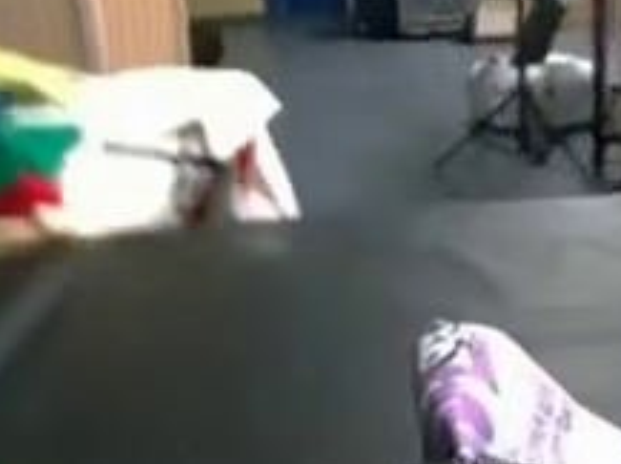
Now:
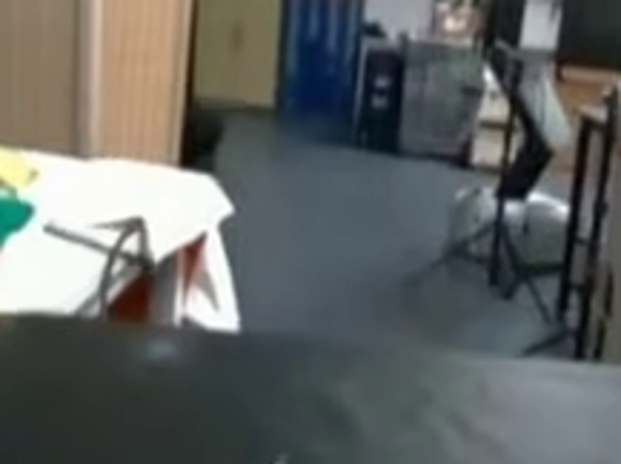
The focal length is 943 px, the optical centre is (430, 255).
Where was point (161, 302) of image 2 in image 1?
[222, 211]
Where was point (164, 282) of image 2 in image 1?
[220, 190]
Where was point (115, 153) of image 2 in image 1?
[129, 77]
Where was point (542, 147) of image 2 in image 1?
[554, 4]
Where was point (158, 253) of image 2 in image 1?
[222, 155]
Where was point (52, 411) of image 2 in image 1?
[180, 321]
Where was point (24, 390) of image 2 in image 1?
[141, 306]
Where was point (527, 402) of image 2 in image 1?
out of view
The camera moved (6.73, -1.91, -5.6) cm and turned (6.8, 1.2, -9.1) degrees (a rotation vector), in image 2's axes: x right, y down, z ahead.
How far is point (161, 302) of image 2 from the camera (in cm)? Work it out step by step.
Match in image 1: (222, 211)
Lens distortion: small
Without the rotation = (222, 211) rotated by (-6.8, -1.2, 9.1) degrees = (202, 289)
Parallax in x = 202 - 161 = 41 px
Pixels from centre = 202 - 430 = -228 px
Depth = (focal length × move right - pixels from centre × move ahead) / parallax = (943 × 6.73 - (-228) × (-5.6)) / 41 = (6346.39 - 1276.8) / 41 = 5069.59 / 41 = 123.6 cm
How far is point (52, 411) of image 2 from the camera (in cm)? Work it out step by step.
Match in image 1: (180, 321)
Lens distortion: small
Without the rotation = (180, 321) rotated by (-6.8, -1.2, 9.1) degrees = (139, 392)
Parallax in x = 139 - 52 = 87 px
Pixels from centre = 139 - 430 = -291 px
Depth = (focal length × move right - pixels from centre × move ahead) / parallax = (943 × 6.73 - (-291) × (-5.6)) / 87 = (6346.39 - 1629.6) / 87 = 4716.79 / 87 = 54.2 cm
